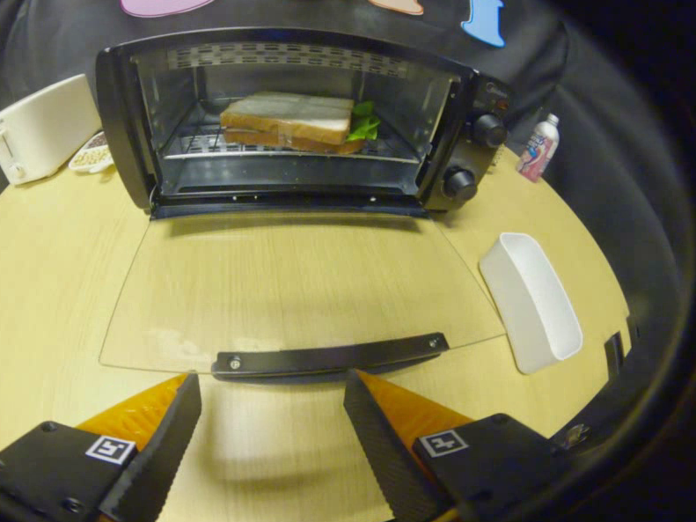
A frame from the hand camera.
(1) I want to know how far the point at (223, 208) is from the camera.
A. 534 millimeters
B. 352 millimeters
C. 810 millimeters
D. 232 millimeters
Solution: D. 232 millimeters
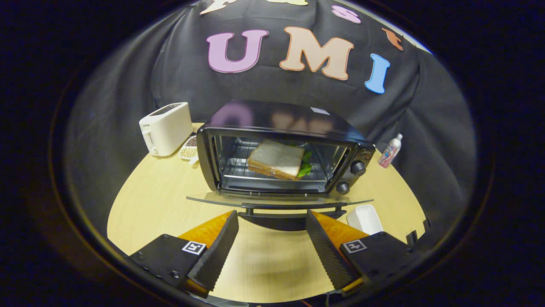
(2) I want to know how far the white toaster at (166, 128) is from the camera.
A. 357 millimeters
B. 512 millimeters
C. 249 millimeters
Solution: A. 357 millimeters
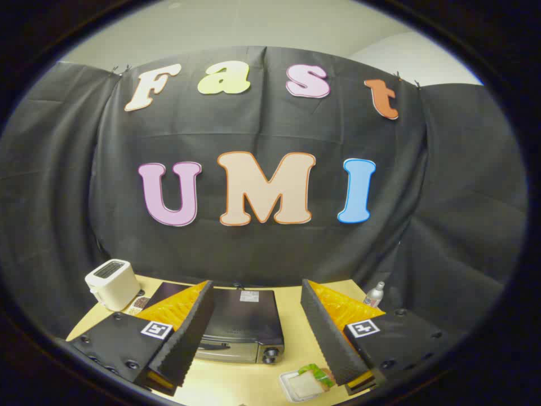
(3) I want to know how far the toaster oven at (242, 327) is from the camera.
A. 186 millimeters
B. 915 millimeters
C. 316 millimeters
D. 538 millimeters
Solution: C. 316 millimeters
